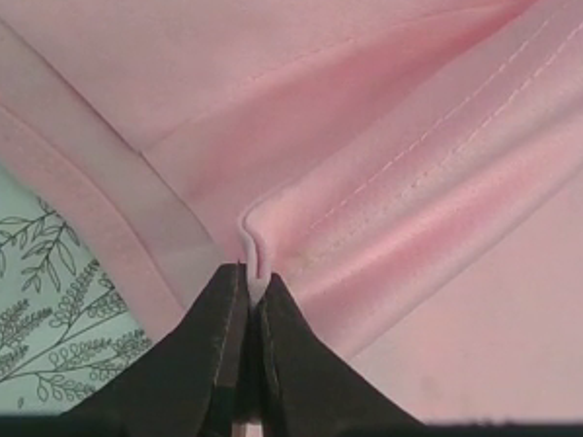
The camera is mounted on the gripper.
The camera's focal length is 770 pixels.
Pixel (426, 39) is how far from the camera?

Approximately 20.9 centimetres.

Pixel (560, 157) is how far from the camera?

Approximately 20.3 centimetres.

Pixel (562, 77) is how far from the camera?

Approximately 20.3 centimetres.

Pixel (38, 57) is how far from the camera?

Approximately 19.6 centimetres.

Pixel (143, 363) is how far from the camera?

Approximately 9.5 centimetres.

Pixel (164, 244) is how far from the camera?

Approximately 21.5 centimetres.

